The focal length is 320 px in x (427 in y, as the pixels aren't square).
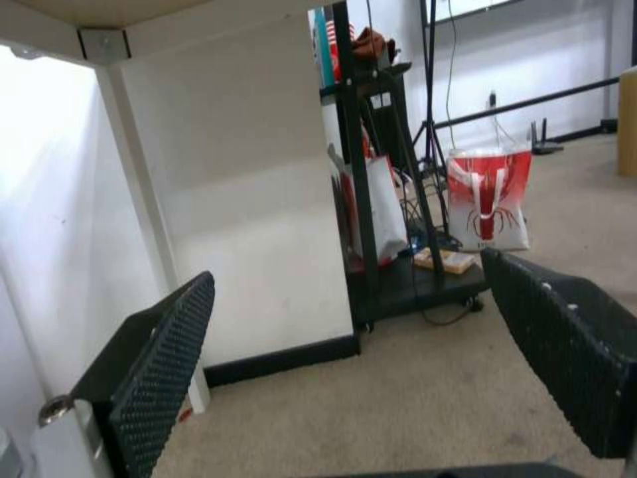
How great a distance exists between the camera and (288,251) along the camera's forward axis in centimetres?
89.6

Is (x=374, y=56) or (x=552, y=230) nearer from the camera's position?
(x=374, y=56)

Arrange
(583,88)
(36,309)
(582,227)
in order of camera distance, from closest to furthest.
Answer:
(36,309) → (582,227) → (583,88)

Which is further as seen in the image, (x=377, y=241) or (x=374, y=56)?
(x=377, y=241)

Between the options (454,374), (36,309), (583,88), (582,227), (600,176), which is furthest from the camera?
(583,88)

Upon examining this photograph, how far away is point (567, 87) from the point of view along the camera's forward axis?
2814 millimetres

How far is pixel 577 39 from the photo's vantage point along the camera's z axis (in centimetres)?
272.8

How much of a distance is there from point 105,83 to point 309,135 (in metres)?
0.470

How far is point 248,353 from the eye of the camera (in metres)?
0.961

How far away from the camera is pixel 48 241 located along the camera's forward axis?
882 millimetres

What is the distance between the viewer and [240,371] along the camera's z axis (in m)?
0.967

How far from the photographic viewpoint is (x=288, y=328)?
37.24 inches

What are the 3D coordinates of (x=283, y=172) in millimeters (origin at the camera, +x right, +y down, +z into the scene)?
(-98, -144, 850)

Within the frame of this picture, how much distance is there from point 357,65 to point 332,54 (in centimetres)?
16.3

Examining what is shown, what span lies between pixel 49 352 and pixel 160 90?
0.688 metres

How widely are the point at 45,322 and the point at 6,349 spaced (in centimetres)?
9.2

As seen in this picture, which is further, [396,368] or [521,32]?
[521,32]

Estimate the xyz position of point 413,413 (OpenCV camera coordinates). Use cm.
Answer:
(21.1, 28.5, 74.3)

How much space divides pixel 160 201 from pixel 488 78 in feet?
9.450

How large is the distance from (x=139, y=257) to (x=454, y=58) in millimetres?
2776

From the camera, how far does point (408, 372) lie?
2.826ft

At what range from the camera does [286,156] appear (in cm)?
84.1

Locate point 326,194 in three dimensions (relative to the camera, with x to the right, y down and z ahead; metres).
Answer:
(0.015, -0.104, 0.864)
